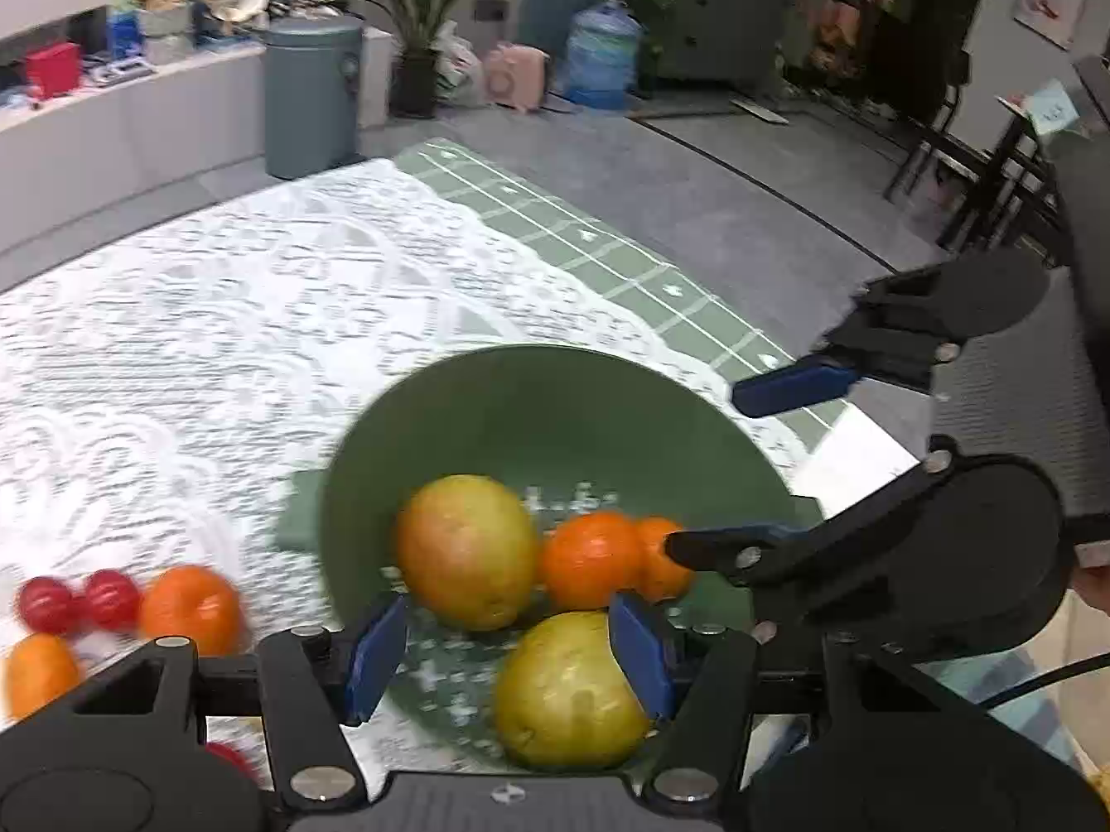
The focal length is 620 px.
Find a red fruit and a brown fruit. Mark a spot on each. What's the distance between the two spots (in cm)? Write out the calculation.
Red fruit: at (110, 593), depth: about 22.8 cm
Brown fruit: at (464, 537), depth: about 23.8 cm
Gap across the image: about 16.1 cm
Depth gap = 23.8 - 22.8 = 1.0 cm
Distance = sqrt(gap across the image^2 + depth gap^2) = sqrt(16.1^2 + 1.0^2) = 16.1 cm
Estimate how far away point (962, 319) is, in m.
0.145
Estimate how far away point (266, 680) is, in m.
0.084
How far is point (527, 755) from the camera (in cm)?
20.4
